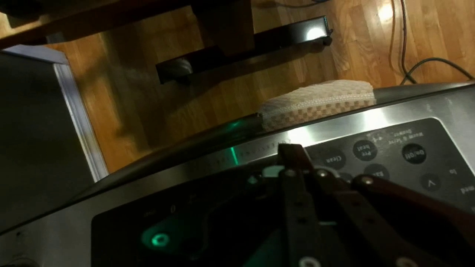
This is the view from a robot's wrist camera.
Input: How wide does the hand have to open to take the button? Reply in plain English.
Output: Just about 0.7 inches.
Input: If I drew a straight line from the towel @ (319, 101) to the button @ (365, 150), how long would it be? Reply in plain English.
Output: They're about 6.2 inches apart.
Input: Please report the distance between the lens and the towel. Reply in plain English.
Output: Somewhere near 14.5 inches.
Input: Give me the range from the camera to the button. Reply in plain English.
Output: It's about 8.7 inches away.
